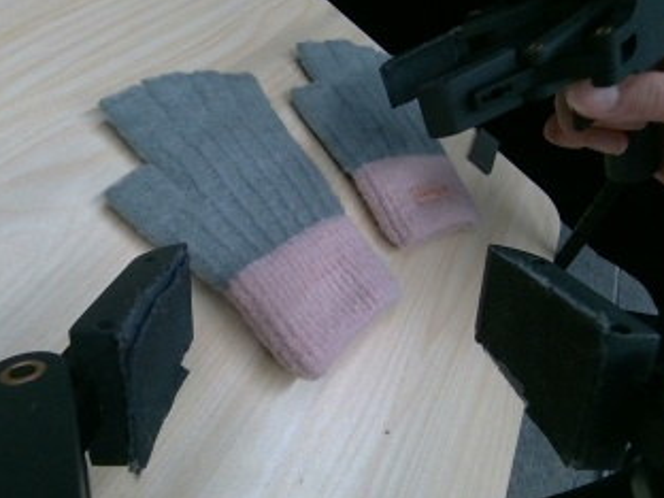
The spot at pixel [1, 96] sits 0.19 m from the camera.
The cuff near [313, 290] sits 0.20 m from the camera.
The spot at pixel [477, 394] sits 0.24 m from the camera.
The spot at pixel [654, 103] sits 0.20 m from the camera.
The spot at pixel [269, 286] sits 0.19 m from the camera.
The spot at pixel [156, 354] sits 0.08 m from the camera.
